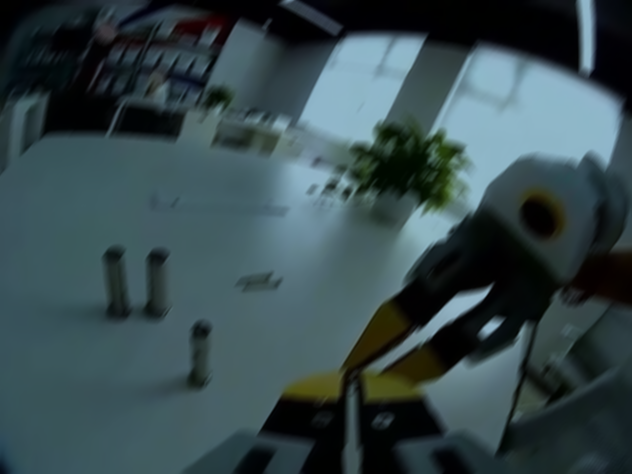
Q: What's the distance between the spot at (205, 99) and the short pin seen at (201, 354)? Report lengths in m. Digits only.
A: 3.77
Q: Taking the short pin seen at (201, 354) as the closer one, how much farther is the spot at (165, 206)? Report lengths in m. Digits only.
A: 0.25
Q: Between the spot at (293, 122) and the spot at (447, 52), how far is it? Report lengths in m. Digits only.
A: 2.97
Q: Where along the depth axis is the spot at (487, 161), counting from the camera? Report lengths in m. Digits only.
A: 2.07
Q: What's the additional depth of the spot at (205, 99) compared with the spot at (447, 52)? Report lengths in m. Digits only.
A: 0.80
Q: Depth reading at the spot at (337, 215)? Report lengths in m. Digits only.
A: 0.72
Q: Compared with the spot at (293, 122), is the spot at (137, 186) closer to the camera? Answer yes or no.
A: Yes
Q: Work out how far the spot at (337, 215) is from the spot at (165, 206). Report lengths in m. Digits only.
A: 0.45
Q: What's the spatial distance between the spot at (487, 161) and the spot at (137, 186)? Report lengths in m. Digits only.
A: 2.65
